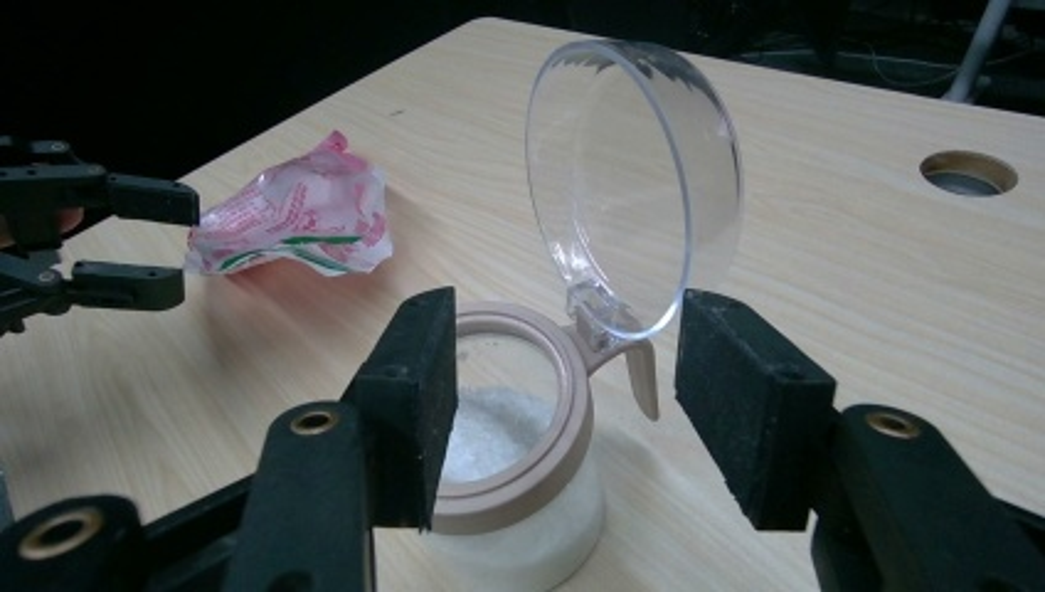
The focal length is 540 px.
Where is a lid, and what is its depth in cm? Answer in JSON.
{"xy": [632, 154], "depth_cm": 16.0}
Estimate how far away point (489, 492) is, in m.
0.149
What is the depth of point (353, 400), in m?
0.072
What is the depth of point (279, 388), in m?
0.311
